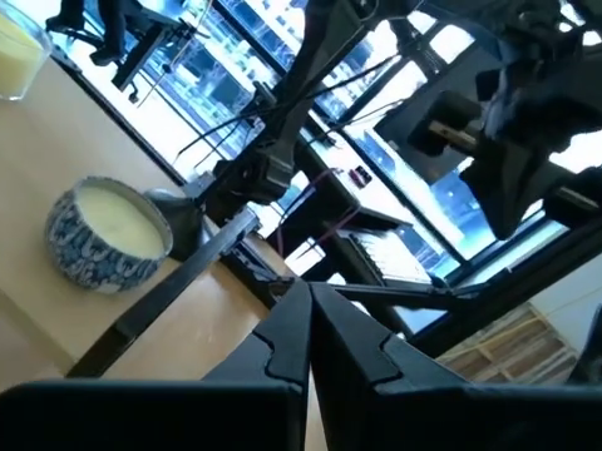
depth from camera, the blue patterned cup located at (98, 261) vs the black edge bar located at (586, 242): closer
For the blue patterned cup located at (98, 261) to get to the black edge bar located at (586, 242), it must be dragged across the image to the right.
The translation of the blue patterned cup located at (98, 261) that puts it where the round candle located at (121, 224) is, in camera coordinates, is 2 mm to the right, 17 mm up and 25 mm forward.
